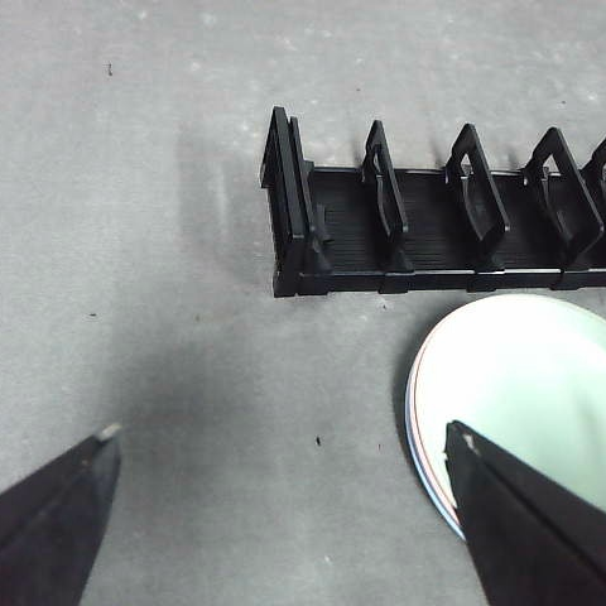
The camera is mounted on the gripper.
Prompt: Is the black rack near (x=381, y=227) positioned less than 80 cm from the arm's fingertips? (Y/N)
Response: Y

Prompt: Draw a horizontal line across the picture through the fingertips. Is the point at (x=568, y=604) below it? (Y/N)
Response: Y

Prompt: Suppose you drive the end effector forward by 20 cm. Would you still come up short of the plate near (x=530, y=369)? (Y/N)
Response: Y

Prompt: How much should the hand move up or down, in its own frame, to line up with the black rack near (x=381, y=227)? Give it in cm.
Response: down 3.2 cm

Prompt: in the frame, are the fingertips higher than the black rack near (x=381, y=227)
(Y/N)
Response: N

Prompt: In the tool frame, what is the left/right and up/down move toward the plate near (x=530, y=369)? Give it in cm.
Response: right 18.5 cm / down 12.7 cm

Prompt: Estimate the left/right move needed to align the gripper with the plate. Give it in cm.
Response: right 18.5 cm

